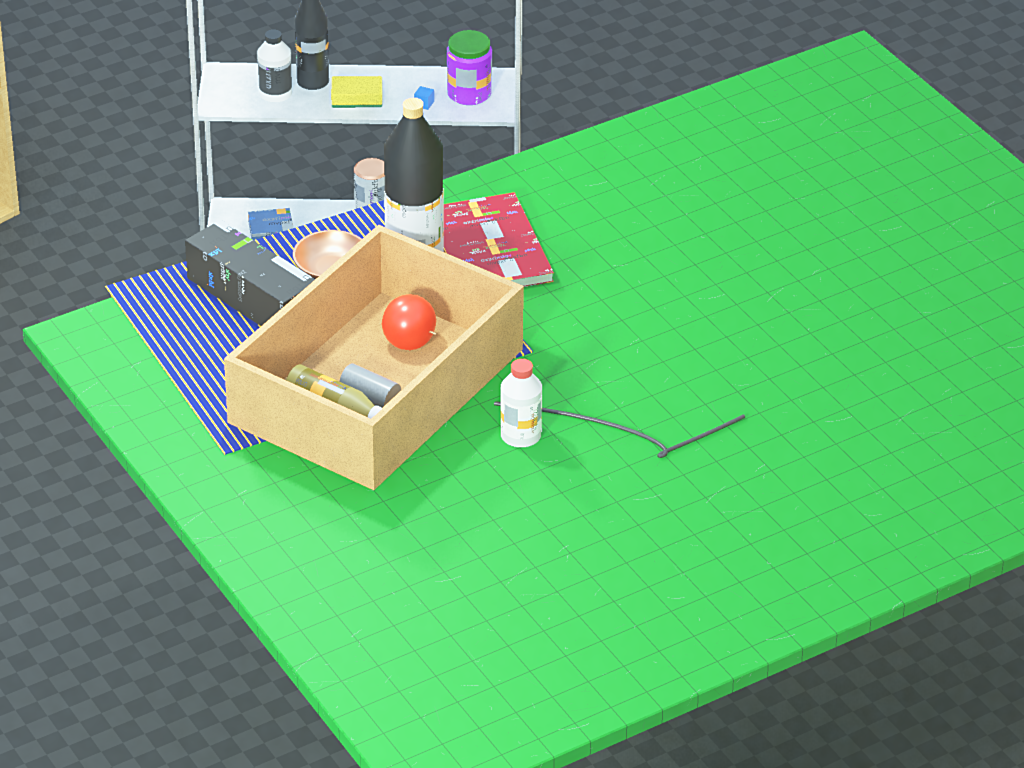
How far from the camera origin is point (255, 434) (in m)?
5.155

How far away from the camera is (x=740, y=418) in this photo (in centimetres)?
519.2

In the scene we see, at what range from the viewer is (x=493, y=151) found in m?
6.984

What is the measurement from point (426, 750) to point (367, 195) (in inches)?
87.08

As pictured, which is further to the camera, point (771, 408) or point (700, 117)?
point (700, 117)

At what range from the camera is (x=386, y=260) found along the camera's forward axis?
5.360m

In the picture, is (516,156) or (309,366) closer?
(309,366)

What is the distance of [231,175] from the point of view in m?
6.917

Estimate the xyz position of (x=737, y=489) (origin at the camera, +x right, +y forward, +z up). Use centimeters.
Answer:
(32.0, 508.0, -15.0)

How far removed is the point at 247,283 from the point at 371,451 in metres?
0.428

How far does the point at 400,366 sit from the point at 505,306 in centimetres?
19.0

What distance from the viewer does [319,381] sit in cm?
516.9

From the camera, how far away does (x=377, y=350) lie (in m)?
5.301

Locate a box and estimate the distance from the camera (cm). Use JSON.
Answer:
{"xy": [242, 272], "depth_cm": 532.5}

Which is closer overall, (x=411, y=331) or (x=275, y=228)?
(x=411, y=331)

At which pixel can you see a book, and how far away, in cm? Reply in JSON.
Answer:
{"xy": [495, 238], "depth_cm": 548.7}

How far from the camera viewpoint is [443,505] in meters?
5.049

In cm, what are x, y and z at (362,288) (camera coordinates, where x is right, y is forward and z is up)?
(-22.4, 535.0, 14.3)

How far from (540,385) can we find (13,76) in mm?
2385
